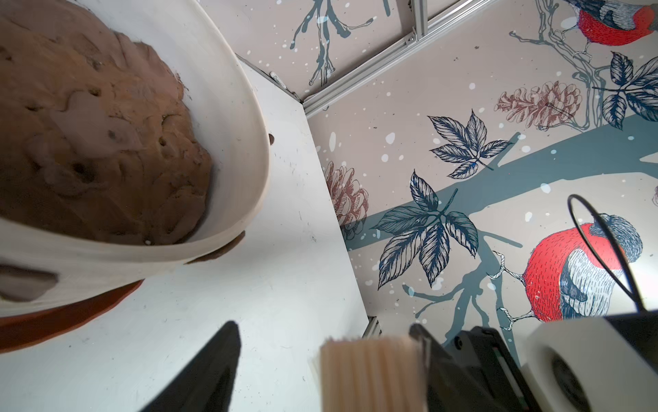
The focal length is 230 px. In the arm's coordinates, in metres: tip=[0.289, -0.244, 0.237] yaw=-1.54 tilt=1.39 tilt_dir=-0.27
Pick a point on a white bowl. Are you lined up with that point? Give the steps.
White bowl: at (172, 24)
Where the gripper would land if lowered straight down: (81, 381)
Error right in the picture ≈ -0.116 m (measured parallel to the ground, though from here the point appears right of the landing spot)
Error up in the picture ≈ 0.199 m
Picture right, in the arm's axes = (cos(yaw), sin(yaw)) = (cos(-1.54), sin(-1.54)) = (0.031, -1.000)
Picture up, in the arm's axes = (-sin(yaw), cos(yaw)) = (1.000, 0.031)
Move = error right · picture right + error up · picture up = -0.116 · (0.031, -1.000) + 0.199 · (1.000, 0.031) = (0.195, 0.122) m
Target = tip + move = (0.289, -0.244) + (0.195, 0.122) = (0.484, -0.122) m
Distance to move = √(0.195² + 0.122²) = 0.230 m
Lined up (within 0.02 m)? 0.230 ≥ 0.02, so no
